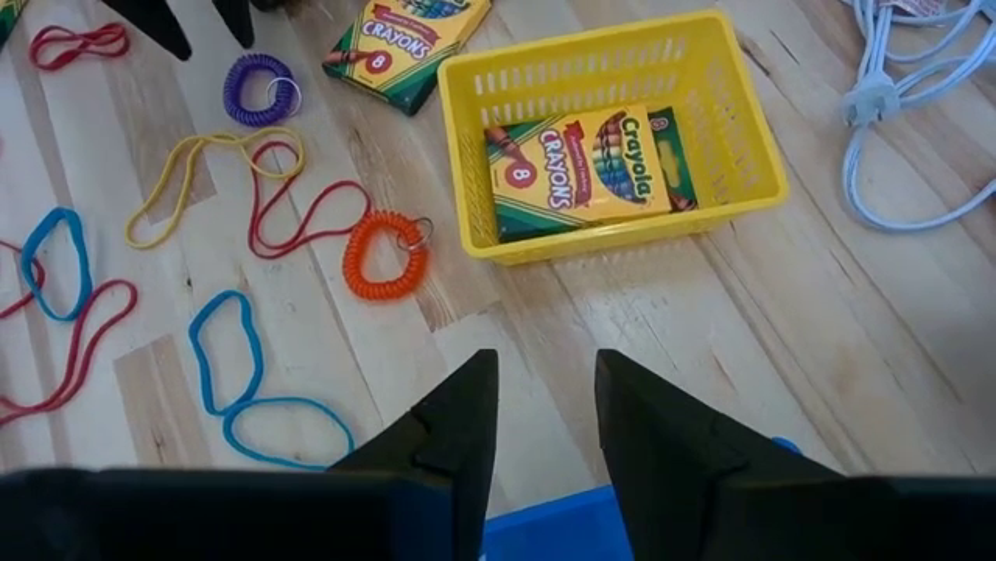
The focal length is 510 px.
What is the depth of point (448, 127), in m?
0.255
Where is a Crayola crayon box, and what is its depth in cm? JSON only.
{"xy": [406, 33], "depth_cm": 33.0}
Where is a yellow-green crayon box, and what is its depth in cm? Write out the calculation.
Position in the image: (576, 162)
Edge pixels: (494, 186), (656, 157)
Size in the image = √((656 - 494)² + (186 - 157)²) = 165 px
Real size ≈ 9.4 cm
Depth = focal length · real size / size in the image = 510 · 9.4 / 165 = 29.1 cm
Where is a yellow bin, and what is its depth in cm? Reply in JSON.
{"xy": [662, 63], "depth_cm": 28.3}
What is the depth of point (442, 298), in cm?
29.0
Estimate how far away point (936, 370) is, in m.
0.258
